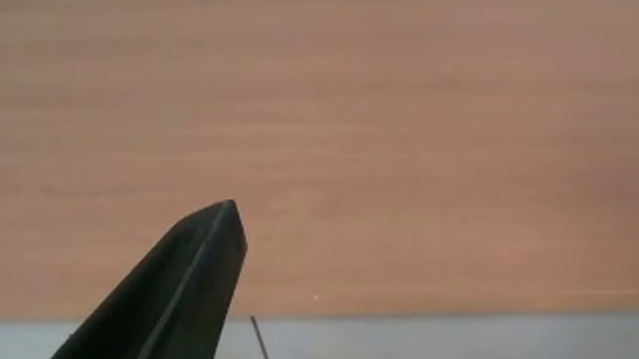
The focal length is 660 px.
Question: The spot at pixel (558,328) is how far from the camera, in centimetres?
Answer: About 39.3 centimetres

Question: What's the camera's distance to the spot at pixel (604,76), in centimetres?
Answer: About 58.3 centimetres

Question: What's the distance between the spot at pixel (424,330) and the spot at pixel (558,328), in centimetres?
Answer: About 8.7 centimetres

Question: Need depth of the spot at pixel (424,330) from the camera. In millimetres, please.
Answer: About 406 millimetres

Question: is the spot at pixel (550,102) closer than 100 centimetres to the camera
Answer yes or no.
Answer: Yes

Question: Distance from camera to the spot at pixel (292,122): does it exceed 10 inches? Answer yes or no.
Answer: Yes

